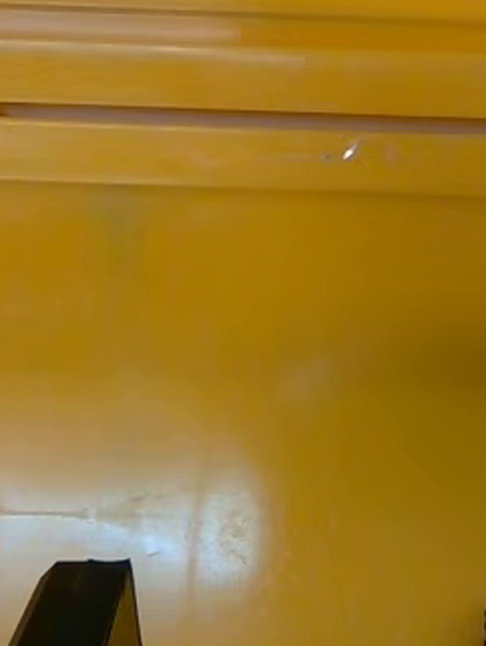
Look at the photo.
In this picture, how far from the camera is pixel (292, 265)?
0.257 m.
In this picture, how far from the camera is pixel (396, 452)?
0.283 m.
In this picture, how far from the camera is pixel (288, 299)?
0.262 m.
In this picture, how far from the camera is pixel (450, 67)?
0.170 m.
In this picture, how far from the camera is pixel (131, 261)?
0.260 m.
